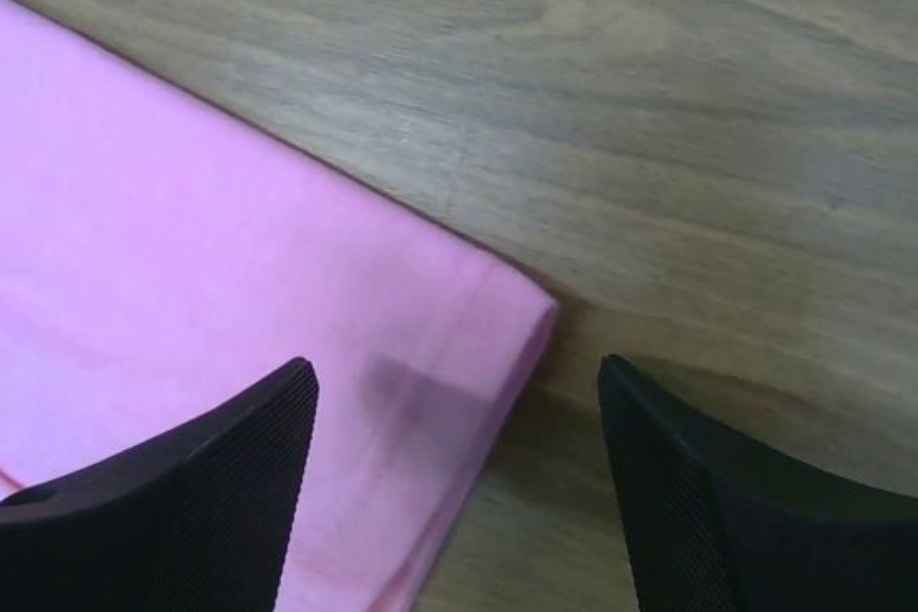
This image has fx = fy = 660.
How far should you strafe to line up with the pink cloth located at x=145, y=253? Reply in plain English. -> Centering the tool tip on the pink cloth calls for a sideways translation of 0.093 m left.
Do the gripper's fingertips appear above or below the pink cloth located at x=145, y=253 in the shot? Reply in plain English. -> The gripper's fingertips appear below the pink cloth located at x=145, y=253 in the shot.
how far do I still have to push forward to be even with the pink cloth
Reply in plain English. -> The remaining forward travel before the fingers are even with the pink cloth is 0.052 m.
